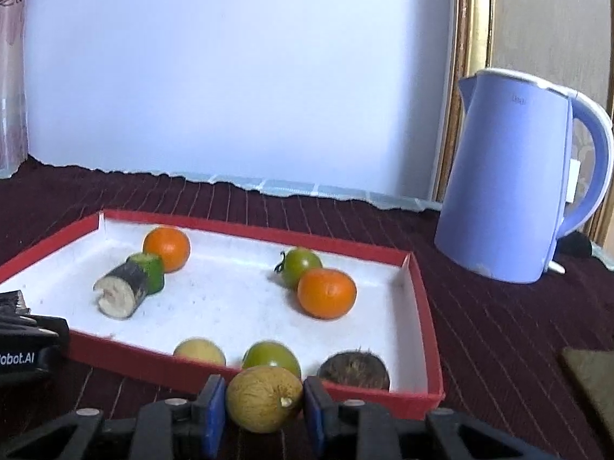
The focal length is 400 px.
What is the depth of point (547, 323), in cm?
31.9
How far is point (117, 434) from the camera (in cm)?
8.4
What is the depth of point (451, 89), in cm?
64.1
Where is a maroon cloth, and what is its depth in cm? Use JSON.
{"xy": [500, 335], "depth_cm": 30.0}
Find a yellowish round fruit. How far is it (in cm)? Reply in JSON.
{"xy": [263, 396], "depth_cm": 12.9}
